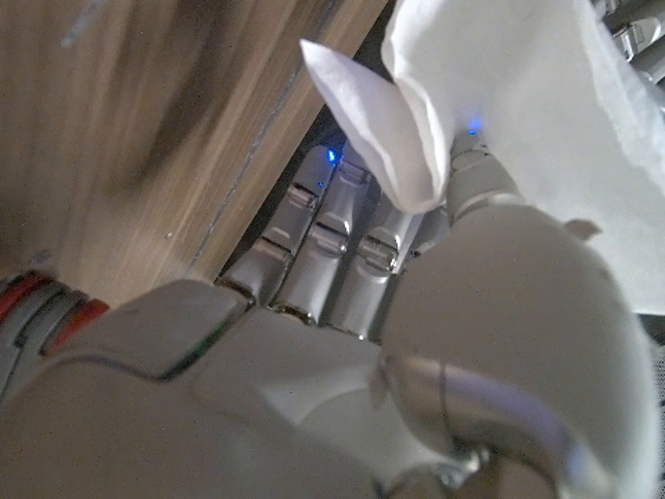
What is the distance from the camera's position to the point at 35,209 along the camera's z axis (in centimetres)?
11.6

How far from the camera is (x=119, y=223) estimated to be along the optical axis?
175 millimetres

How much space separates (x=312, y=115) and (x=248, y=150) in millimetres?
229

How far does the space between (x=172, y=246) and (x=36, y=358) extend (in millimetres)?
166

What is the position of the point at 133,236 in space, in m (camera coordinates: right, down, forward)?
(-0.118, -0.007, 0.201)

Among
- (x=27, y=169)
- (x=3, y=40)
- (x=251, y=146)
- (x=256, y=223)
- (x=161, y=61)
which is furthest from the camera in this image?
(x=256, y=223)

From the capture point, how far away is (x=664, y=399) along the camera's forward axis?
0.926m

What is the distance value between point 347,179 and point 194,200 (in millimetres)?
171

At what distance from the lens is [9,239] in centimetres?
11.4

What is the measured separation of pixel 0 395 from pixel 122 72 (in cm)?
12.0

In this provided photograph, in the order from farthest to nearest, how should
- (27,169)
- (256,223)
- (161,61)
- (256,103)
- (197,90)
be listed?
1. (256,223)
2. (256,103)
3. (197,90)
4. (161,61)
5. (27,169)

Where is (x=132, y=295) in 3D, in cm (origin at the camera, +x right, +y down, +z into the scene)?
(-16.4, 3.6, 27.5)

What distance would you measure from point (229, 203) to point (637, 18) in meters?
0.362

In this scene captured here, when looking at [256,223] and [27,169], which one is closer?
[27,169]

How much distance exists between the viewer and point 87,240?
15.8 centimetres

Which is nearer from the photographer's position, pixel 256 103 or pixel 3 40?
pixel 3 40

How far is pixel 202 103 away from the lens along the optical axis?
17.0 cm

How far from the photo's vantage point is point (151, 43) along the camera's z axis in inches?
4.44

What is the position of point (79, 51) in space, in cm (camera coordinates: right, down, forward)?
(-6.7, -4.9, 9.2)

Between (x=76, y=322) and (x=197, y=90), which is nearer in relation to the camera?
(x=76, y=322)

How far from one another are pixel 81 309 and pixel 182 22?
0.109m

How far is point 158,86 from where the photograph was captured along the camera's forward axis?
0.429 feet

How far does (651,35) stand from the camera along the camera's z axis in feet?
0.522
